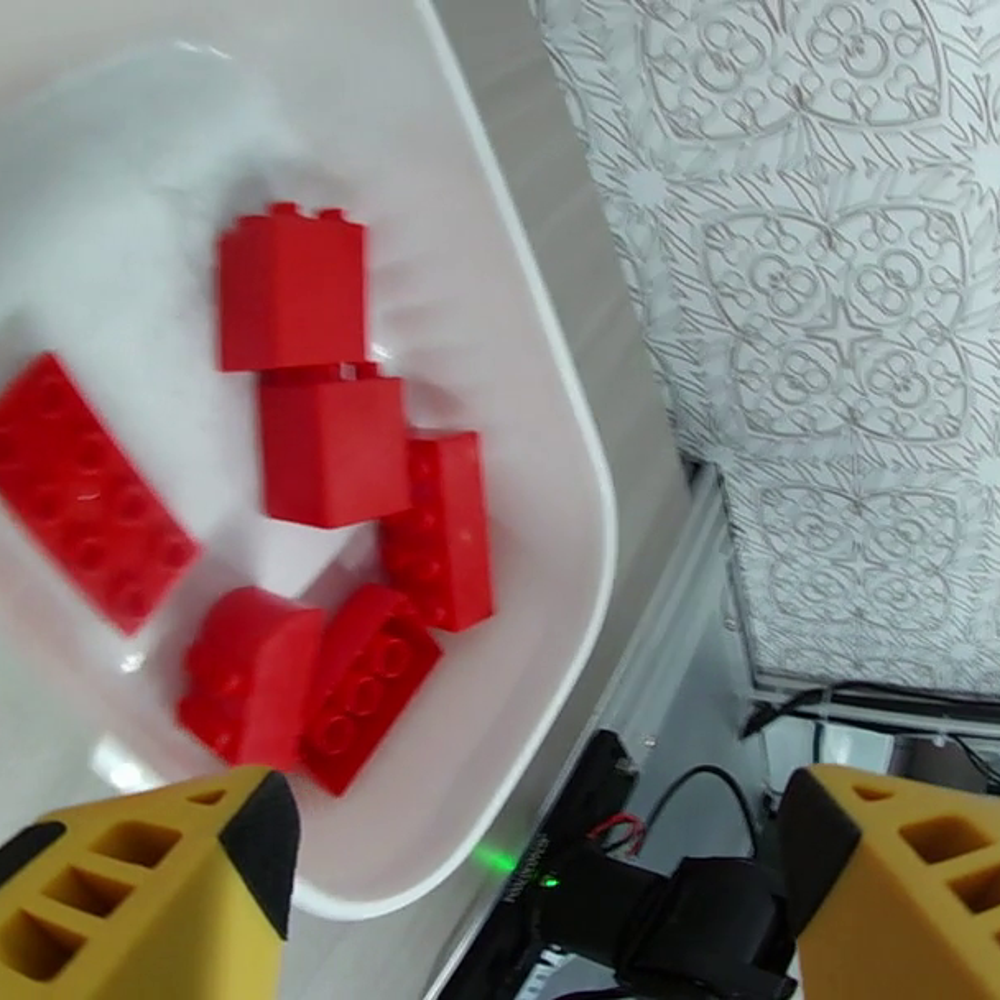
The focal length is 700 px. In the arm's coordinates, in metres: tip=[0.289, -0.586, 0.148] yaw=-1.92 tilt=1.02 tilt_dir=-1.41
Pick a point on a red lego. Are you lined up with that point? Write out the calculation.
Red lego: at (40, 446)
Where the gripper would land if lowered straight down: (141, 656)
Error right in the picture ≈ -0.033 m
Error up in the picture ≈ 0.055 m
Picture right, in the arm's axes = (cos(yaw), sin(yaw)) = (cos(-1.92), sin(-1.92)) = (-0.342, -0.940)
Picture up, in the arm's axes = (-sin(yaw), cos(yaw)) = (0.940, -0.342)
Move = error right * picture right + error up * picture up = -0.033 * (-0.342, -0.940) + 0.055 * (0.940, -0.342) = (0.063, 0.012) m
Goal = tip + move = (0.289, -0.586) + (0.063, 0.012) = (0.352, -0.574) m
Length of the move = sqrt(0.063^2 + 0.012^2) = 0.064 m
Lined up (within 0.02 m)? 0.064 >= 0.02, so no
